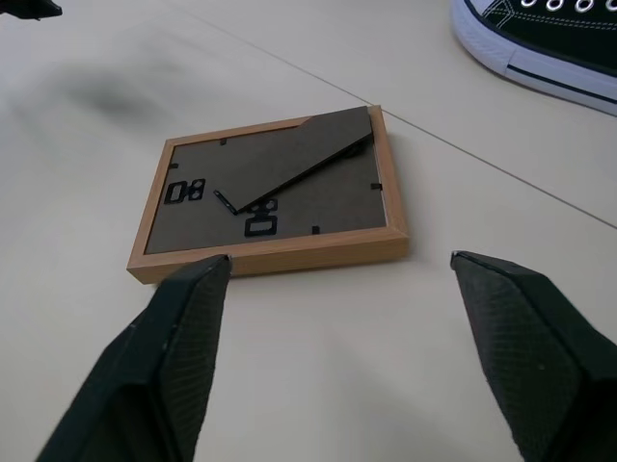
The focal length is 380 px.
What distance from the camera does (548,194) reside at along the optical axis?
234 mm

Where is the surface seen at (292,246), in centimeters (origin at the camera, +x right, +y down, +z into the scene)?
(-0.6, 0.9, 20.8)

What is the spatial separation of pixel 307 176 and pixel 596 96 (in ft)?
0.690

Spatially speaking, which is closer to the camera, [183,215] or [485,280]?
[485,280]

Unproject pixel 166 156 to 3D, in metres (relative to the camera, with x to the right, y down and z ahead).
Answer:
(-0.100, -0.054, 0.275)

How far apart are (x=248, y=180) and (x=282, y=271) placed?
0.204ft

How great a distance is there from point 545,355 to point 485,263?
0.088ft

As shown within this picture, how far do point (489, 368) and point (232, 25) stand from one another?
46.2 centimetres

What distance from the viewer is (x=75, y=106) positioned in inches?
15.31

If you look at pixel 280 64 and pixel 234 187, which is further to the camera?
pixel 280 64

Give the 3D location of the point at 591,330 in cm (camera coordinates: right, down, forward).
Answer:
(4.7, 1.6, 6.2)

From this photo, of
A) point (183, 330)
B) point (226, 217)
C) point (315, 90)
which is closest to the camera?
point (183, 330)

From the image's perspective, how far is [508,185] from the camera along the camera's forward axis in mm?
243

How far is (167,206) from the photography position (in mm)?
247

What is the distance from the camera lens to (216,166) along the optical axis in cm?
25.9

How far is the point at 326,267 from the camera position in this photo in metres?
0.234

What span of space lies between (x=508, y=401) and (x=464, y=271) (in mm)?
33

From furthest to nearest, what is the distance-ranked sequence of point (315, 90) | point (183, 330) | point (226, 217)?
point (315, 90) > point (226, 217) > point (183, 330)

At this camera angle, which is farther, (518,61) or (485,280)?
(518,61)

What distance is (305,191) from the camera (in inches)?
9.06

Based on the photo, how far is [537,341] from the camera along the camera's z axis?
2.59 inches

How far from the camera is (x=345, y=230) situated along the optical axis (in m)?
0.208

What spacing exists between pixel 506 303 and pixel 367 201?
0.471 ft
